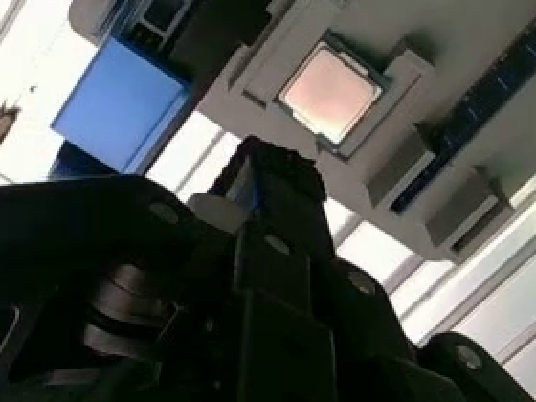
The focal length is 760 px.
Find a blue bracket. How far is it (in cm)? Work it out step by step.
Pixel: (127, 100)
Edges: (81, 82), (161, 134)
Size in the image = sqrt((161 - 81)**2 + (134 - 82)**2) = 95 px
Real size ~ 2.1 cm
Distance from the camera = focal length * real size / size in the image = 760 * 2.1 / 95 = 16.8 cm
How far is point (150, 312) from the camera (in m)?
0.112
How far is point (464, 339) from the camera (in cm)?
12.5
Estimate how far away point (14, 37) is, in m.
0.324
